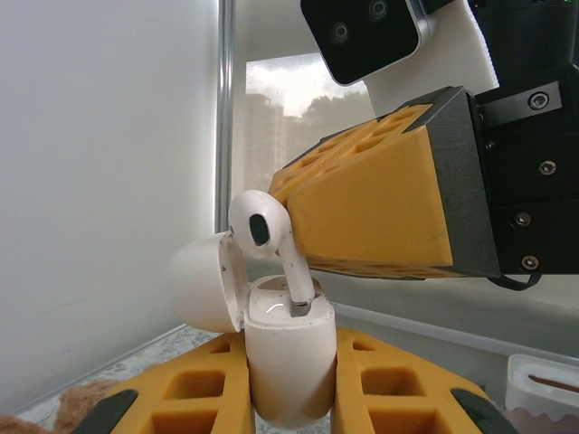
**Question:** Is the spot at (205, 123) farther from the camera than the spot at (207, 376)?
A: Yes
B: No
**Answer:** A

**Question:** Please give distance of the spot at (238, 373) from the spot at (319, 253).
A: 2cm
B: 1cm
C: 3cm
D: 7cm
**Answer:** C

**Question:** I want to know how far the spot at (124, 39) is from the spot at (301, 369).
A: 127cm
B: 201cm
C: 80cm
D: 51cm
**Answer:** C

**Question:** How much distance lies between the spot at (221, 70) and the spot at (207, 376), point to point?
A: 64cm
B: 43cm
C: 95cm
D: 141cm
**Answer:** C

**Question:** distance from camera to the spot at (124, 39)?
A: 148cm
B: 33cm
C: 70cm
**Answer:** C

